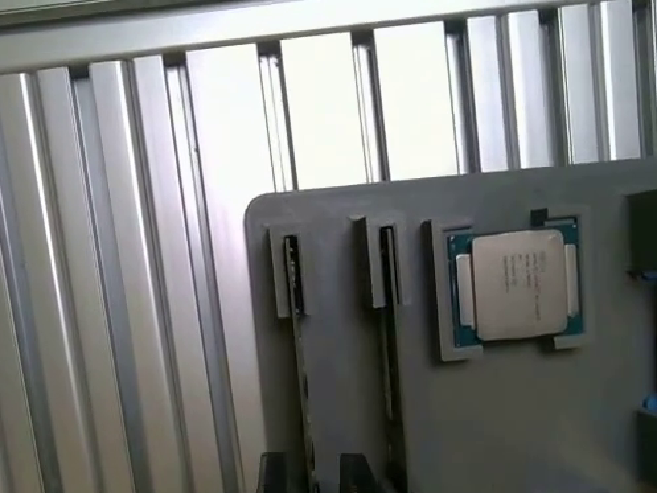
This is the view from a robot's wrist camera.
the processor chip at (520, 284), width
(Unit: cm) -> My estimate is 3.7 cm.
